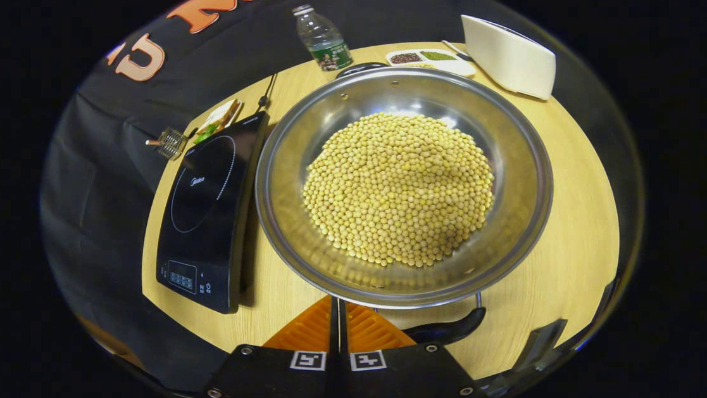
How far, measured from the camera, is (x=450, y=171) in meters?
0.189

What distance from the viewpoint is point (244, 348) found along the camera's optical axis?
53mm

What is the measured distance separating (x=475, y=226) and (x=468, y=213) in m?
0.015

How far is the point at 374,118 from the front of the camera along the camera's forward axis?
0.241m

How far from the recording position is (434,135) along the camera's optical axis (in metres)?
0.209

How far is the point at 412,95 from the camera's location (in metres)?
0.214

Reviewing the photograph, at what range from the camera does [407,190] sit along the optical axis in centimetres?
19.6

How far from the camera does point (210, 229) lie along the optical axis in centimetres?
21.1

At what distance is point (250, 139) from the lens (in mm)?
266

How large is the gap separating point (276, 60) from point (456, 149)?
63.9 cm

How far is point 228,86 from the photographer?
519mm

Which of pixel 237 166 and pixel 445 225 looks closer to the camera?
pixel 445 225

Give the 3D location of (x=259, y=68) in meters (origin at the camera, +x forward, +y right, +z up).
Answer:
(0.486, -0.294, 0.503)

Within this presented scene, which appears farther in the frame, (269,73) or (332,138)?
(269,73)

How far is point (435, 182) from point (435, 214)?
0.124 feet

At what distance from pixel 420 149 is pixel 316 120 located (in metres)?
0.134

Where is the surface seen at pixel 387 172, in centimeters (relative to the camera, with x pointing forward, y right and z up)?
(21.0, 3.6, 3.2)

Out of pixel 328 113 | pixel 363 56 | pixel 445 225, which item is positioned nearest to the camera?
pixel 445 225

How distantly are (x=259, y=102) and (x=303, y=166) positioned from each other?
27.6 centimetres

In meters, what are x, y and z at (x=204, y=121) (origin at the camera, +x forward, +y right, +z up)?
(0.529, -0.523, 0.329)

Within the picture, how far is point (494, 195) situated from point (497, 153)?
53mm

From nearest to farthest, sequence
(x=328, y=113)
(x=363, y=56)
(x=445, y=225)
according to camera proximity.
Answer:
(x=445, y=225), (x=328, y=113), (x=363, y=56)
